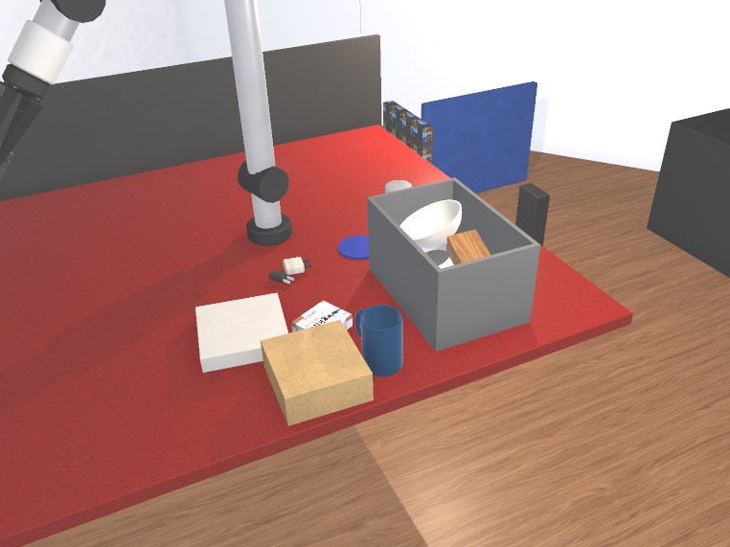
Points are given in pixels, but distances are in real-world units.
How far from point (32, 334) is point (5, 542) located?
0.465 metres

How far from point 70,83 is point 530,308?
4.126 feet

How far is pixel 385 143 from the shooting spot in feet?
6.517

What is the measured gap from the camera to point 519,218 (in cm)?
253.3

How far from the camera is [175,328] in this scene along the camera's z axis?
1.274 m

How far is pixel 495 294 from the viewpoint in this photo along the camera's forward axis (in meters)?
1.180

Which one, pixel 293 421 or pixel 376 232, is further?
pixel 376 232

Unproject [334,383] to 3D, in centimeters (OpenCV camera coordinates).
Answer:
(-4.7, 17.3, 104.5)

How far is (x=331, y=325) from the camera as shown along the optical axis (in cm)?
116.8

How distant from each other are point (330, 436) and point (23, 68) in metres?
1.395

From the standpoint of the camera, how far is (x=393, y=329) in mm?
1091

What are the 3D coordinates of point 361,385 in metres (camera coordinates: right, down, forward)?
(-0.005, 0.180, 1.068)

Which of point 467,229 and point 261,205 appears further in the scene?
point 261,205

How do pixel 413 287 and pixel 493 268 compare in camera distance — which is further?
pixel 413 287

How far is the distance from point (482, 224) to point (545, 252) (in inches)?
8.67

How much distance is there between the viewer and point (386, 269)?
1.327 meters

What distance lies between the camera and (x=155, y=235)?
157.3cm

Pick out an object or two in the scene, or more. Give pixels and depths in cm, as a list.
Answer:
- mug (380, 342): 110.1 cm
- coaster (354, 247): 149.0 cm
- box (238, 330): 120.9 cm
